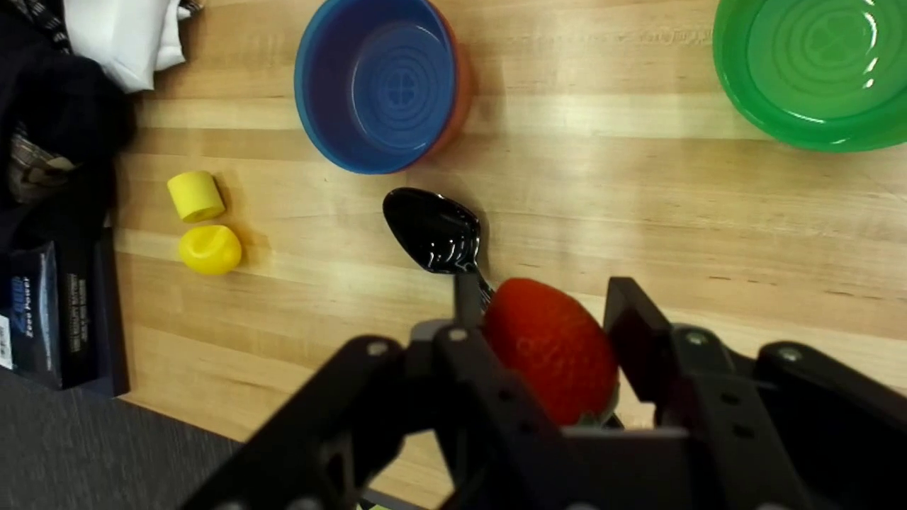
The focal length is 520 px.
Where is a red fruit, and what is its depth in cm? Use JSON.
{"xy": [546, 337], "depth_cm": 14.6}
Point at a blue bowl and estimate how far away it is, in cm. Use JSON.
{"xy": [376, 61], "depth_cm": 37.2}
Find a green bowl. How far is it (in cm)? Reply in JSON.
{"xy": [810, 54], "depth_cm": 28.1}
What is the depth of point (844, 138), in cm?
25.8
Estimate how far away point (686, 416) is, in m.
0.099
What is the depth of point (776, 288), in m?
0.308
